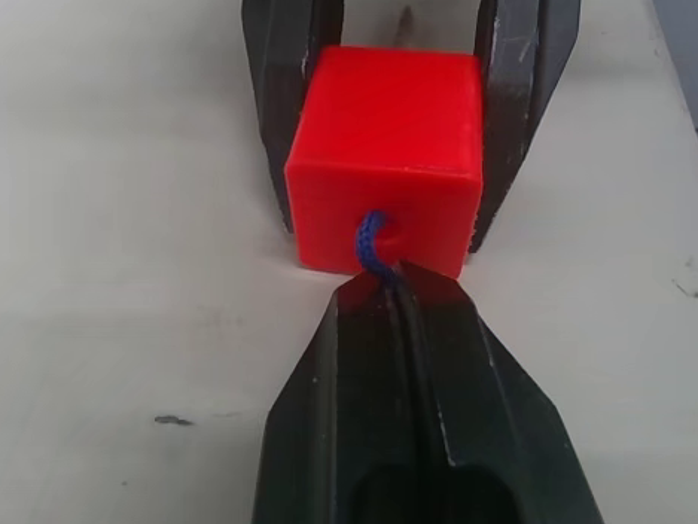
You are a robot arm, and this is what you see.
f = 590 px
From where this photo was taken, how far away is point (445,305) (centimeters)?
7.8 cm
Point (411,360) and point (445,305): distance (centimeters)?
1.1 cm
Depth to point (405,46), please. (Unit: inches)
5.4 in
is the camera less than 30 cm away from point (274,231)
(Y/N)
Y
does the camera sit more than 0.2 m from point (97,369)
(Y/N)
N
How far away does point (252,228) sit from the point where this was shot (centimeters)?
11.7 cm
